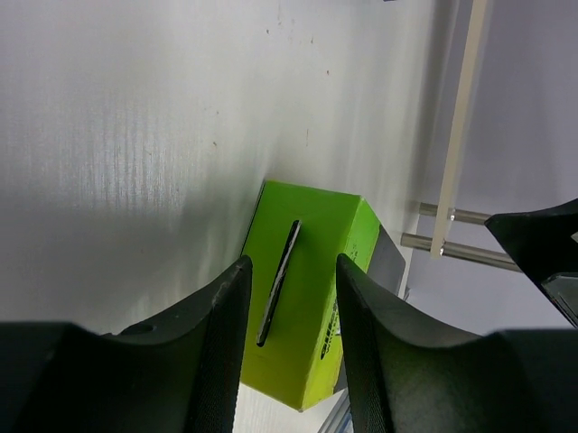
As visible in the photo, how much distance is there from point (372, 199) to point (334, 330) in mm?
235

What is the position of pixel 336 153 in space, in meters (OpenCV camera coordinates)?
(0.032, -0.048, 0.265)

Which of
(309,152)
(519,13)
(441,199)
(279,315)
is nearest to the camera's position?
(279,315)

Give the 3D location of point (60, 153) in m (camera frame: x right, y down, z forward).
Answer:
(-0.062, -0.017, 0.093)

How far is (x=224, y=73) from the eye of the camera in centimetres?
14.3

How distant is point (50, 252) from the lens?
3.76 inches

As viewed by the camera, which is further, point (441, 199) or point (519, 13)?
point (519, 13)

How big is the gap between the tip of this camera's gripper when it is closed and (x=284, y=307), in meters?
0.024

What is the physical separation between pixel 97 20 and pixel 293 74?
0.362ft

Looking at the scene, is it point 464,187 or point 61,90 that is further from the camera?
point 464,187

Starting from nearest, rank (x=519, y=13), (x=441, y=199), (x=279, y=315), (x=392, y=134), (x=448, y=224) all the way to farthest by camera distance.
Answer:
(x=279, y=315), (x=392, y=134), (x=441, y=199), (x=448, y=224), (x=519, y=13)

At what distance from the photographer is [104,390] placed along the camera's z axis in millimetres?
41

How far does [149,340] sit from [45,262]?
0.053m

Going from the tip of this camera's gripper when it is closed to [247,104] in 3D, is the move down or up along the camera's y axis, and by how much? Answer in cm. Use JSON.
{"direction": "up", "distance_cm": 7.0}

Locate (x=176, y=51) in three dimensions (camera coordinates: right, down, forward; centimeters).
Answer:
(-4.0, -5.7, 12.0)

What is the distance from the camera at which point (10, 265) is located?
0.088 meters

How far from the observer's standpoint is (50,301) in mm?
98

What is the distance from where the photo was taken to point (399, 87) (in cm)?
39.4

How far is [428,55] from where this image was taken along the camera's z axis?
0.506 metres

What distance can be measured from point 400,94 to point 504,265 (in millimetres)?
326

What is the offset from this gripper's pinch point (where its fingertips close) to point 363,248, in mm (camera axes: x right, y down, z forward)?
(37, -3, 34)

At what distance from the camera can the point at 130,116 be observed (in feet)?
0.358

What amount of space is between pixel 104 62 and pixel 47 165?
3.3cm

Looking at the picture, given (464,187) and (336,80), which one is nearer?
(336,80)

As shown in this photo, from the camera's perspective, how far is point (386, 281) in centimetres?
25.3

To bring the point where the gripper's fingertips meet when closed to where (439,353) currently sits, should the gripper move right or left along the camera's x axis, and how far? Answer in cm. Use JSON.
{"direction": "right", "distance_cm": 2.0}

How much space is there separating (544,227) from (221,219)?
0.286 metres
